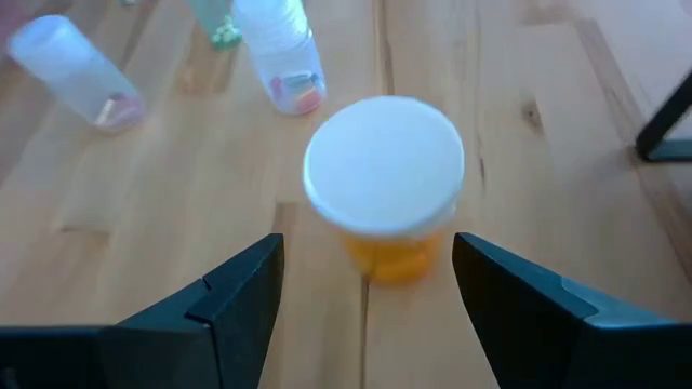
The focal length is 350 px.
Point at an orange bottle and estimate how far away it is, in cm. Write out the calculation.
Position in the image: (385, 195)
Edge pixels: (336, 226), (460, 136)
Apparent span = sqrt((460 - 336)^2 + (226 - 136)^2) = 153 px
Physical span: about 5.2 cm
Distance from the camera = focal length * physical span / apparent span = 350 * 5.2 / 153 = 11.9 cm
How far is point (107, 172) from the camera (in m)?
0.21
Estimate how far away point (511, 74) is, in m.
0.19
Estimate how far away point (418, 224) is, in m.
0.11
